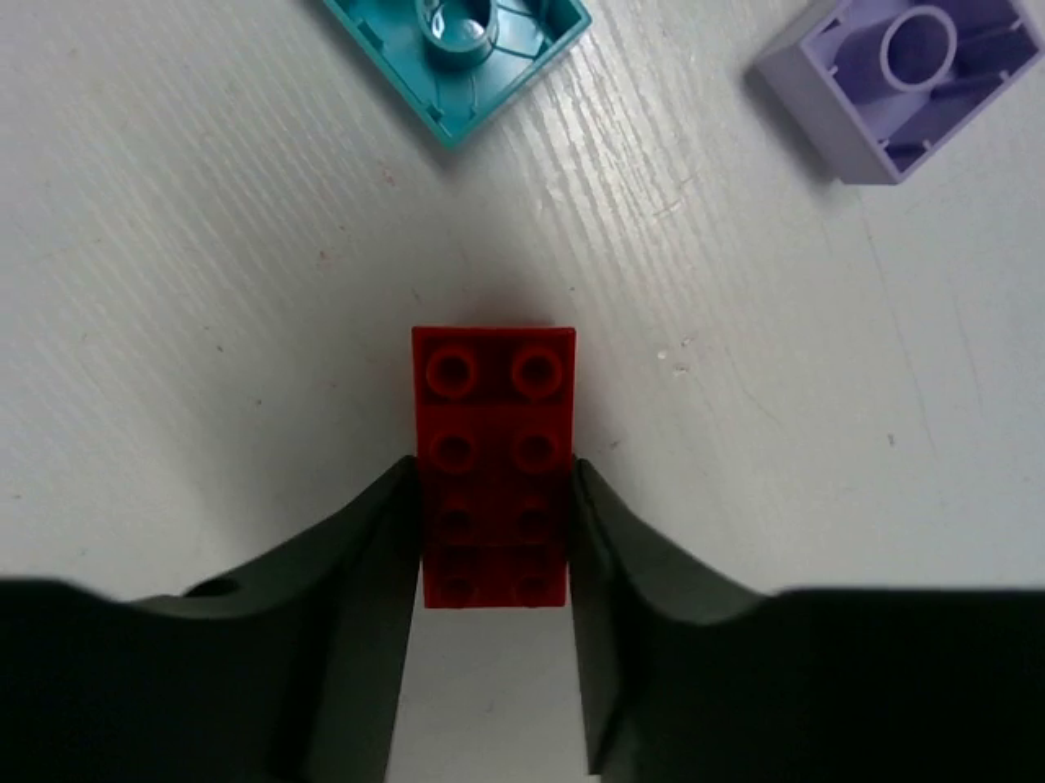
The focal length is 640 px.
<question>If we keep only the pixel columns to the left of the lavender plastic brick at (898,74)'s center, is the red two-by-four studded plastic brick at (493,393)'s center kept?</question>
<answer>yes</answer>
<question>In a horizontally flipped copy of this image, which side of the lavender plastic brick at (898,74) would the red two-by-four studded plastic brick at (493,393) be on, right or left?</question>
<answer>right</answer>
<question>Zoomed in at the bottom of this image and scrolling up, which of the lavender plastic brick at (898,74) or the red two-by-four studded plastic brick at (493,393) comes into view first?</question>
<answer>the red two-by-four studded plastic brick</answer>
